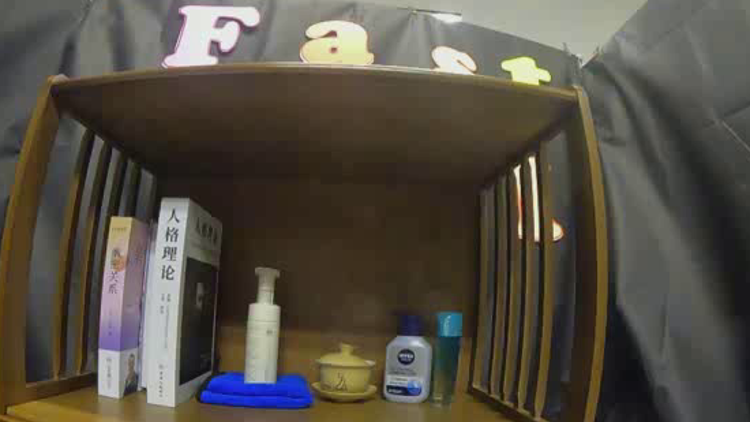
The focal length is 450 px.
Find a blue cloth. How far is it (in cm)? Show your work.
Location: (232, 392)
Edges: (204, 389), (310, 391)
Span in pixels = √((310 − 204)² + (391 − 389)²) = 106 px
True span ≈ 12.9 cm
Depth = focal length × true span ÷ span in pixels = 450 × 12.9 ÷ 106 = 54.8 cm
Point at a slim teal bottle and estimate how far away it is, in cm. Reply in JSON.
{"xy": [450, 320], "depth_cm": 57.2}
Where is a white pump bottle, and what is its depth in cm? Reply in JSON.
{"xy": [262, 313], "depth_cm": 59.4}
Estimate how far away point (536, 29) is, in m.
1.72
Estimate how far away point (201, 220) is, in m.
0.54
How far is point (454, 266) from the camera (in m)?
0.70
